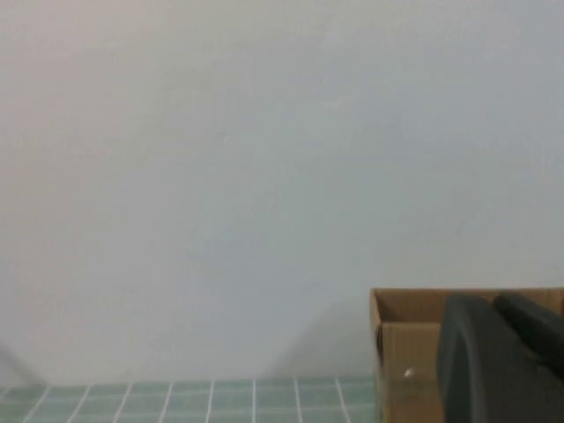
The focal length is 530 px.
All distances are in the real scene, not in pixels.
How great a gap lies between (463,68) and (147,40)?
32.4 centimetres

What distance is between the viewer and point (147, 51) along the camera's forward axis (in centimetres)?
54.9

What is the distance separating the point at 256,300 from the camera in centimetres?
61.6

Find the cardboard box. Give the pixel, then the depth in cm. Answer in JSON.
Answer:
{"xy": [405, 353], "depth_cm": 44.7}

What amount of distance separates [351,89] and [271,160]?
0.11 m

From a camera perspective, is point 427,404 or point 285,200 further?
point 285,200

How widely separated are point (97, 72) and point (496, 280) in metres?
0.49

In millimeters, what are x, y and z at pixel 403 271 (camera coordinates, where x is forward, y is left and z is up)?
(609, -141, -55)

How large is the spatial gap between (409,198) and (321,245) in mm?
110

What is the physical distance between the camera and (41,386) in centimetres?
64.1

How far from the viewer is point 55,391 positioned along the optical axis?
2.064 feet

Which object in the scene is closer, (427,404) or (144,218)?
(427,404)

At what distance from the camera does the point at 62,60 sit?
0.55 meters

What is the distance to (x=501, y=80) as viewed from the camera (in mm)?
558

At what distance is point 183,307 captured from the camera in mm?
615

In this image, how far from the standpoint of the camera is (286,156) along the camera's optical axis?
0.58 m

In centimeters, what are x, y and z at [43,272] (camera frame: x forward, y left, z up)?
(60.4, 26.4, -5.5)
